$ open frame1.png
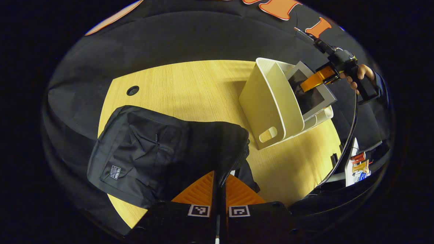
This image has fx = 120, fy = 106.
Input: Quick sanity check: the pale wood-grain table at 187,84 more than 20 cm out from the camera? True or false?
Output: True
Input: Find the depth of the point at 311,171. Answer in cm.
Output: 34.0 cm
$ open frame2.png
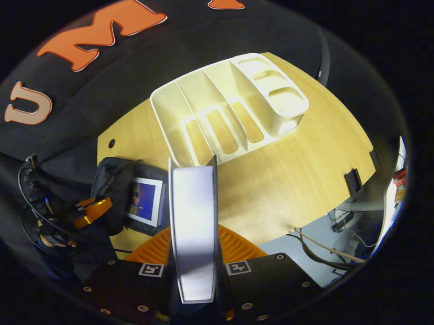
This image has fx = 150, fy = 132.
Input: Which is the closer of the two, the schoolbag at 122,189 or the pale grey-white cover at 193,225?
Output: The pale grey-white cover
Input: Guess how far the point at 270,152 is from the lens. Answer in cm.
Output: 40.3 cm
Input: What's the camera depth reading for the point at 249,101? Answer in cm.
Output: 38.3 cm
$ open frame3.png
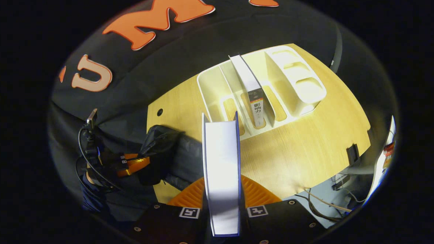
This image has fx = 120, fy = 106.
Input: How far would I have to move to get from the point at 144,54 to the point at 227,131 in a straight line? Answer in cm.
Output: 53.9 cm
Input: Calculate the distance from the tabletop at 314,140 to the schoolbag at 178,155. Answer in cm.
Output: 54.9 cm
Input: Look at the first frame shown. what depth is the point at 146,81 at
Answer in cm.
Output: 42.0 cm
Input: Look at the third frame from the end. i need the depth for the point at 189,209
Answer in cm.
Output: 5.8 cm
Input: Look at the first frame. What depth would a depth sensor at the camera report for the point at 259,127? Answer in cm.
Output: 33.6 cm
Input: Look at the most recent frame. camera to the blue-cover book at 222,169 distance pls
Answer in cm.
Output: 10.3 cm
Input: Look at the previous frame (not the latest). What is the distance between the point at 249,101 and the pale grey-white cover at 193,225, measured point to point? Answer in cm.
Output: 40.4 cm
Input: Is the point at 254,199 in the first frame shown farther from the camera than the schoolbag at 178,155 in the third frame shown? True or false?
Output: False
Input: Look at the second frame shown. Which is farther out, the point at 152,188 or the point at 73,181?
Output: The point at 73,181
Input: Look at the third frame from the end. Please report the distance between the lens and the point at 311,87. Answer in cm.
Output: 23.9 cm
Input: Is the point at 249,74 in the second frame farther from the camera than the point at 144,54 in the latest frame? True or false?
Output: False
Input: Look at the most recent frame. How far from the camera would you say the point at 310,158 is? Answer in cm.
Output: 29.1 cm
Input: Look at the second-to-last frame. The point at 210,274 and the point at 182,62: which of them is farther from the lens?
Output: The point at 182,62
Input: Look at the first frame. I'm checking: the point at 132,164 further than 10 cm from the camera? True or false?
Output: True
